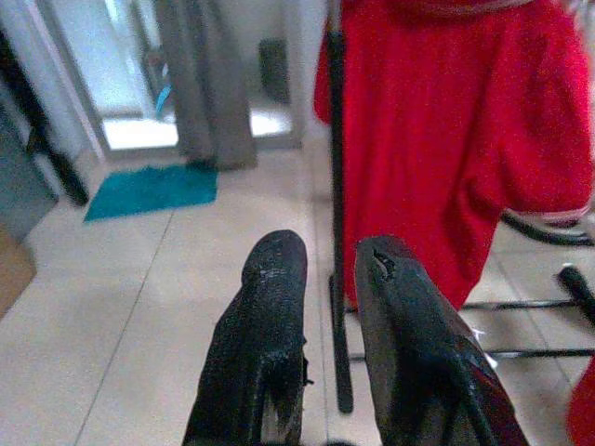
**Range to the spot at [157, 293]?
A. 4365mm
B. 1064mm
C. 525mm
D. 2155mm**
B.

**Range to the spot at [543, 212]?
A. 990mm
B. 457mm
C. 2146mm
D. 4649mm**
B.

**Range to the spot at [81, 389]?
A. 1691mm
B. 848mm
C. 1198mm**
B.

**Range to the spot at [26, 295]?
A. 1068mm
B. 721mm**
A.

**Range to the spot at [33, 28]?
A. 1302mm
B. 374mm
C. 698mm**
A.

